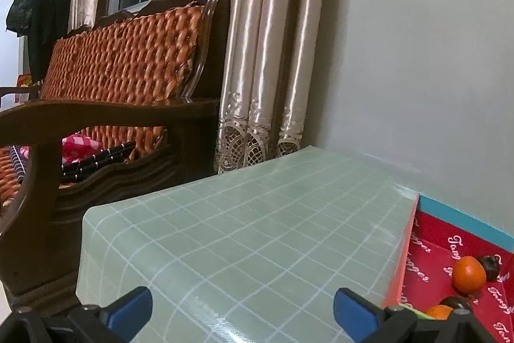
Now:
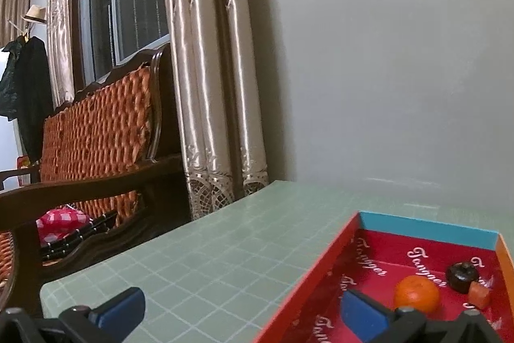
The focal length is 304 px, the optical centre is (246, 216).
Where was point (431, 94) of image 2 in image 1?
[472, 109]
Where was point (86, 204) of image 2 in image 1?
[95, 131]
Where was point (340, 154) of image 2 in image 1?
[376, 136]
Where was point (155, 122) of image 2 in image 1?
[196, 62]
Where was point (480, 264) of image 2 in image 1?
[499, 262]
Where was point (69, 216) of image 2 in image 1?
[82, 141]
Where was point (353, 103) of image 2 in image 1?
[400, 95]
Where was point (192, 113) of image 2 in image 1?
[245, 63]
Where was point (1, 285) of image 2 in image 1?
[5, 204]
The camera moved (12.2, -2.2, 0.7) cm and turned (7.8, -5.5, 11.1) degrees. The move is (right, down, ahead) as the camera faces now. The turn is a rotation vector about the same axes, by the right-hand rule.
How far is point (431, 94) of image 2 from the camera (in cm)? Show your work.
Match in image 1: (472, 109)
Lens distortion: too large to triangulate
Depth: about 44.2 cm
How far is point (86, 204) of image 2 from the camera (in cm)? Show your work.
Match in image 1: (95, 131)
Lens distortion: too large to triangulate
Depth: about 105.8 cm
